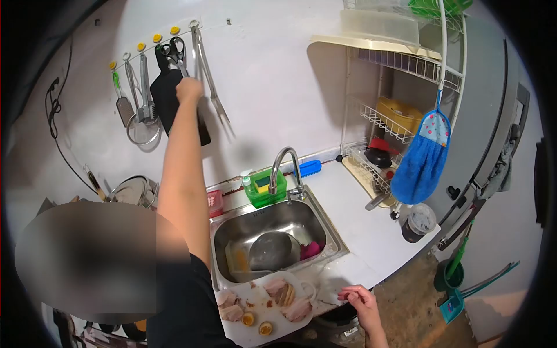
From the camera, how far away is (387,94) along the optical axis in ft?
2.032

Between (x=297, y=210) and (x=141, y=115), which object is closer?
(x=141, y=115)

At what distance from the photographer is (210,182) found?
0.721m

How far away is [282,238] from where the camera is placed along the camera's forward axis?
68.6cm

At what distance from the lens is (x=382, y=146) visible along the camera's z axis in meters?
0.758

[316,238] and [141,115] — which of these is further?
[316,238]

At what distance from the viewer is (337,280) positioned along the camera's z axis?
46.3 centimetres

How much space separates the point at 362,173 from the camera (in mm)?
761

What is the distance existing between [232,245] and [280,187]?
0.322m

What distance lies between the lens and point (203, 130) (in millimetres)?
478

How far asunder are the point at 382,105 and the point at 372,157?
26.5 centimetres

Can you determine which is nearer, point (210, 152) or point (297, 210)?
point (210, 152)

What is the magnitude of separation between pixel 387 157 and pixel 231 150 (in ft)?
2.229

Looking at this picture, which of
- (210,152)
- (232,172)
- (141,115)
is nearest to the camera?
(141,115)

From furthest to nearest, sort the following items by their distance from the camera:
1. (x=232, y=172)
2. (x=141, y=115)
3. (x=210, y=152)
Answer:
1. (x=232, y=172)
2. (x=210, y=152)
3. (x=141, y=115)

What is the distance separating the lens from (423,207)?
1.494 feet

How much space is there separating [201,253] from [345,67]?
0.728m

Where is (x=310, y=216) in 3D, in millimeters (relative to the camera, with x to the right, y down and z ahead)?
(140, 132, 717)

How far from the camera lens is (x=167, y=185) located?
198mm

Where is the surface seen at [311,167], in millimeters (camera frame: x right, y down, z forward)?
(157, -75, 797)

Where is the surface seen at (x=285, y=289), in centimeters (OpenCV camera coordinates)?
(2.5, 30.7, 45.6)

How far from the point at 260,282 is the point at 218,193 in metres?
0.410

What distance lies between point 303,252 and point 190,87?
0.700 m
